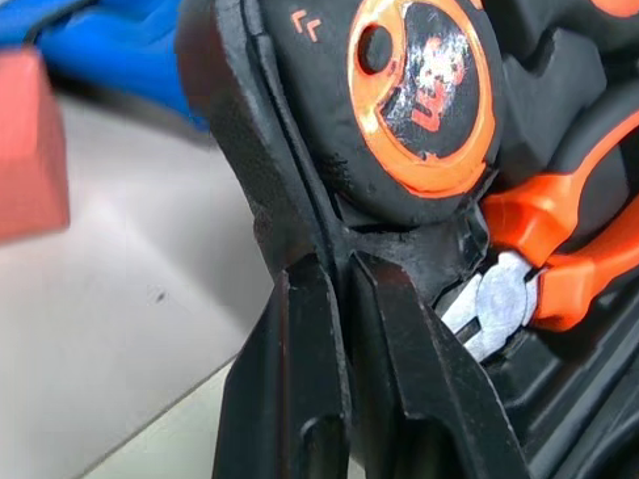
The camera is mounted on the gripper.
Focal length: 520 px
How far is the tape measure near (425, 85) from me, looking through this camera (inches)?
4.3 inches
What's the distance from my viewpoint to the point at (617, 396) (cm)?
14.5 centimetres
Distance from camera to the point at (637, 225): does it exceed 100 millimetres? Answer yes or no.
Yes
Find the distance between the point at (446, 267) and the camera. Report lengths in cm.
12.3 centimetres
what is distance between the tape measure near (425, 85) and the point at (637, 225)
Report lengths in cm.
9.4 centimetres
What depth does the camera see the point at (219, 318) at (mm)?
193 millimetres
